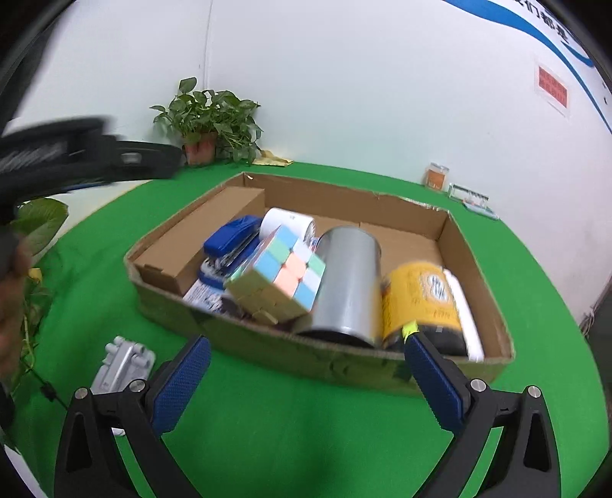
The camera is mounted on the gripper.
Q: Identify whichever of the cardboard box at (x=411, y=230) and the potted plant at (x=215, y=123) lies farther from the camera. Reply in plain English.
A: the potted plant
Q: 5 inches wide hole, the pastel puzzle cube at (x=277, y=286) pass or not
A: Yes
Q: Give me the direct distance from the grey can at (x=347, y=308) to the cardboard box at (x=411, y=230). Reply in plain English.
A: Somewhere around 13.4 inches.
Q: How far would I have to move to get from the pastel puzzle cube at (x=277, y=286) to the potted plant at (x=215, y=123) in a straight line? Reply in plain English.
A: That's roughly 32.2 inches.
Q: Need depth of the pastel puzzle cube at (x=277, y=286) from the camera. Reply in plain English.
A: Its depth is about 7.9 inches.
